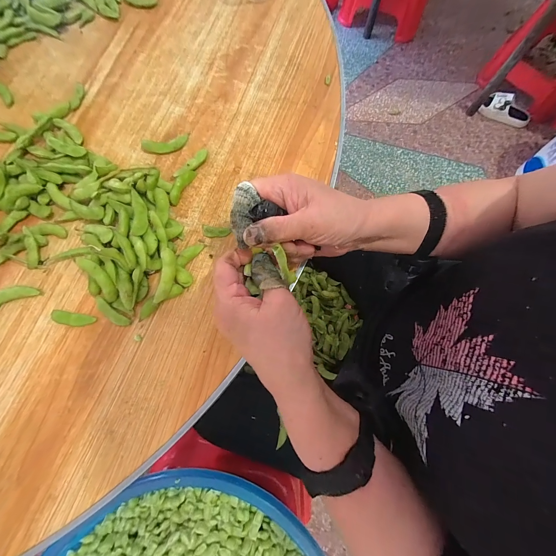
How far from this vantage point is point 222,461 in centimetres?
49.3

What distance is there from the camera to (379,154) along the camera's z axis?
113.5 cm

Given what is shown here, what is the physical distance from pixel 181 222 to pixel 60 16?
1.129 ft

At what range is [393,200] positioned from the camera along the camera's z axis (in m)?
0.25

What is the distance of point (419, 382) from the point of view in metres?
0.25

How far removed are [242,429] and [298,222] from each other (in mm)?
398

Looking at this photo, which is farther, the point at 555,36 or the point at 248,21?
the point at 555,36

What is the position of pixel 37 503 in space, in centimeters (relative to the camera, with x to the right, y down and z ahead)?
(-20.9, 19.6, 22.9)

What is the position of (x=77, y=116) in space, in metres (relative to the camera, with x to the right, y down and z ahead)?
(-0.252, -0.203, 0.331)

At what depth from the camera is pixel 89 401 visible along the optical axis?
0.25 metres

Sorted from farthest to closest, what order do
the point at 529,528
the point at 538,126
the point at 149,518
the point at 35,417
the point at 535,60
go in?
the point at 535,60, the point at 538,126, the point at 149,518, the point at 35,417, the point at 529,528

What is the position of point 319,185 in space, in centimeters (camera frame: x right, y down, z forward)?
(3.5, -7.8, 22.3)

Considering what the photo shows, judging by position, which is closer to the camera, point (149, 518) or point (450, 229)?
point (450, 229)

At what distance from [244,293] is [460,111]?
4.887ft

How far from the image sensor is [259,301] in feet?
0.71

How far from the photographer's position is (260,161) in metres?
0.32

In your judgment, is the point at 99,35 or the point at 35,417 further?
the point at 99,35

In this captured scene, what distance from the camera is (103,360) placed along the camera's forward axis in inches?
10.29

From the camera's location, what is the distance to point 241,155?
320 mm

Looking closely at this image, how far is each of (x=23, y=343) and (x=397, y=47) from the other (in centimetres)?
175.2

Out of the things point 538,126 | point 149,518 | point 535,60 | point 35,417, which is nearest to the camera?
point 35,417

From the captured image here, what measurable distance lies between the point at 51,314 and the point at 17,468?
0.452ft

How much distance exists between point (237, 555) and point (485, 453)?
30.6 centimetres
